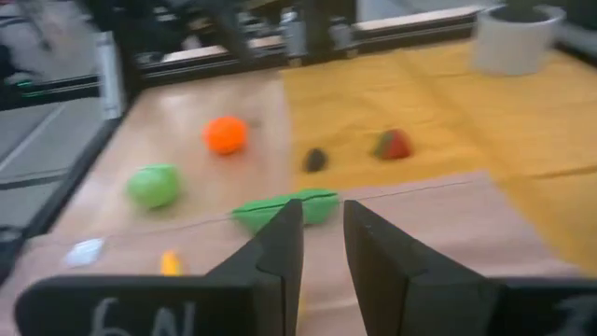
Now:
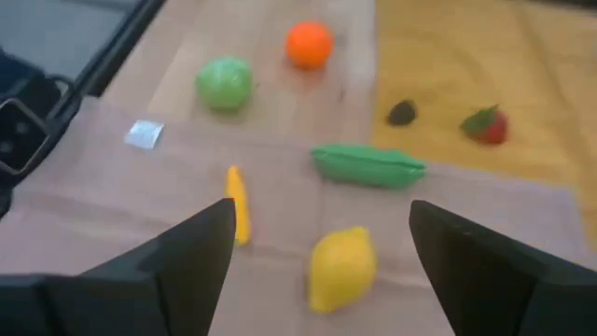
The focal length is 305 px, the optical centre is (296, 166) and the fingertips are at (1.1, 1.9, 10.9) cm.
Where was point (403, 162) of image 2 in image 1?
[314, 195]
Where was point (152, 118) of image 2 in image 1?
[92, 236]
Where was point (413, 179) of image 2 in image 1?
[328, 206]
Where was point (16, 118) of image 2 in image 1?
out of view
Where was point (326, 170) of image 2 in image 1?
[252, 226]
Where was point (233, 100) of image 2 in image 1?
[164, 195]
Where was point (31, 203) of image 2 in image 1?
out of view
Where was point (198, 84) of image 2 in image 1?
[132, 193]
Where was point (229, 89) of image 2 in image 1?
[155, 187]
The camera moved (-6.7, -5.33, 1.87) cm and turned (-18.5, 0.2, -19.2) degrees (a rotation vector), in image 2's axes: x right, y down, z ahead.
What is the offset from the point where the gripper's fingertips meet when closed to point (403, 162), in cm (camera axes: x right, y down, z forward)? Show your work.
Match in image 1: (314, 195)
Lens distortion: small
Corrected for the turn = (314, 195) rotated by (18.5, -0.2, 19.2) degrees = (319, 101)
Parallax in x = 319 - 403 = -84 px
Pixels from centre = 319 - 296 = 23 px
Depth = (focal length × move right - pixels from centre × move ahead) / parallax = (305 × (-6.7) - 23 × 1.87) / (-84) = (-2043.5 - 43.01) / (-84) = -2086.51 / (-84) = 24.8 cm
Right of the camera = (x - centre x) × depth / focal length = (403 - 296) × 24.8 / 305 = 8.7 cm
Down from the camera = (y - centre y) × depth / focal length = (162 - 166) × 24.8 / 305 = -0.3 cm
From the fingertips = (right, down, depth) - fingertips = (8.7, -0.3, 24.8) - (1.1, 1.9, 10.9) = (7.6, -2.2, 13.9) cm
Between the fingers? no
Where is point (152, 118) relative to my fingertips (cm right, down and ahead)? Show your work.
Match in image 1: (92, 236)
Lens distortion: small
Corrected for the turn = (92, 236) rotated by (18.5, -0.2, 19.2) degrees = (92, 66)
Parallax in x = 92 - 152 = -60 px
Pixels from centre = 92 - 296 = -204 px
Depth = (focal length × move right - pixels from centre × move ahead) / parallax = (305 × (-6.7) - (-204) × 1.87) / (-60) = (-2043.5 - (-381.48)) / (-60) = -1662.02 / (-60) = 27.7 cm
Right of the camera = (x - centre x) × depth / focal length = (152 - 296) × 27.7 / 305 = -13.1 cm
Down from the camera = (y - centre y) × depth / focal length = (118 - 166) × 27.7 / 305 = -4.4 cm
From the fingertips = (right, down, depth) - fingertips = (-13.1, -4.4, 27.7) - (1.1, 1.9, 10.9) = (-14.2, -6.3, 16.8) cm
Between the fingers? no
